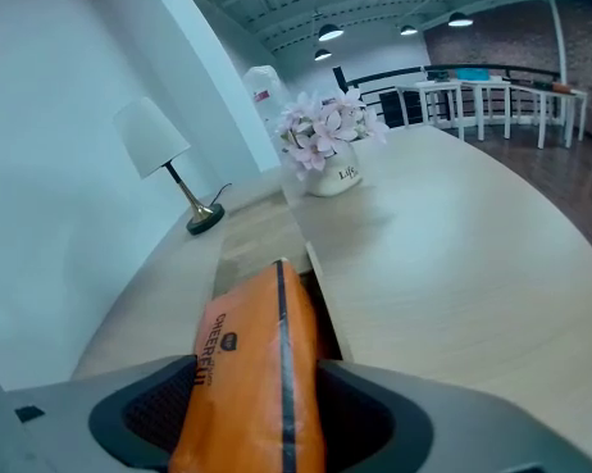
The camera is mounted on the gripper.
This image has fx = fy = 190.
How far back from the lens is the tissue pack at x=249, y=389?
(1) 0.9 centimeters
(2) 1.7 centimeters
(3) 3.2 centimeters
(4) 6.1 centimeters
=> 4
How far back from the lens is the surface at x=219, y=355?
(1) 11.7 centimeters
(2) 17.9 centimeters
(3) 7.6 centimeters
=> 3
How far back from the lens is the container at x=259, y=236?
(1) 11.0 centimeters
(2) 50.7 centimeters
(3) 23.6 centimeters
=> 3
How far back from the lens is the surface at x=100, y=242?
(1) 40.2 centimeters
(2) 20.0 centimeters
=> 1
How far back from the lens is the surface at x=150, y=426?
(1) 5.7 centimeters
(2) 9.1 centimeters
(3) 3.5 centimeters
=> 3
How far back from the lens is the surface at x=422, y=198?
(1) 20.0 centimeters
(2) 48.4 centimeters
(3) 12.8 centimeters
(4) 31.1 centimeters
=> 4
